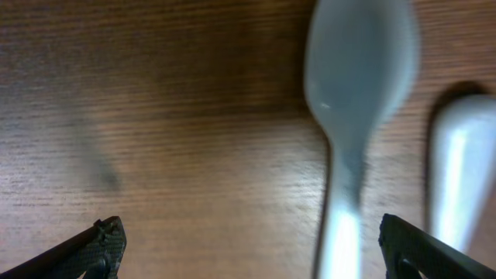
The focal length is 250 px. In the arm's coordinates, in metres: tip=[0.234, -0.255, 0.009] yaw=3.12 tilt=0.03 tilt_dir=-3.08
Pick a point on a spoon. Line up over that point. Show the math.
Spoon: pixel (362, 43)
Spot straight below the gripper: (244, 202)
Error right in the picture ≈ 0.038 m
Error up in the picture ≈ 0.066 m
Picture right, in the arm's axes = (cos(yaw), sin(yaw)) = (cos(3.12), sin(3.12)) = (-1.000, 0.022)
Picture up, in the arm's axes = (-sin(yaw), cos(yaw)) = (-0.022, -1.000)
Move = error right · picture right + error up · picture up = 0.038 · (-1.000, 0.022) + 0.066 · (-0.022, -1.000) = (-0.039, -0.065) m
Goal = tip + move = (0.234, -0.255) + (-0.039, -0.065) = (0.195, -0.320) m
Length of the move = √((-0.039)² + (-0.065)²) = 0.076 m
Lined up before moving (within 0.02 m)? 0.076 ≥ 0.02, so no
